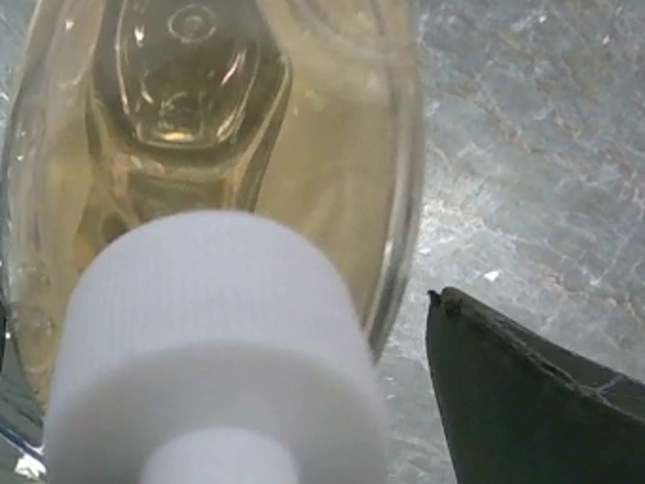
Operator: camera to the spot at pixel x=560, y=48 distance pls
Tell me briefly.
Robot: The spot at pixel x=560, y=48 has a depth from the camera of 24.2 cm.
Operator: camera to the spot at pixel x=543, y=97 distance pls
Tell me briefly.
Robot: The spot at pixel x=543, y=97 has a depth from the camera of 25.0 cm.
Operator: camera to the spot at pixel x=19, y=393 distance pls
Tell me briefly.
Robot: The spot at pixel x=19, y=393 has a depth from the camera of 27.8 cm.
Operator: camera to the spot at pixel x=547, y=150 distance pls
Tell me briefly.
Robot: The spot at pixel x=547, y=150 has a depth from the camera of 26.1 cm.
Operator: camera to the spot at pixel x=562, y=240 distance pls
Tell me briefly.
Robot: The spot at pixel x=562, y=240 has a depth from the camera of 28.2 cm.
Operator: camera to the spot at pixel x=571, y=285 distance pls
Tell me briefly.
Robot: The spot at pixel x=571, y=285 has a depth from the camera of 29.4 cm.
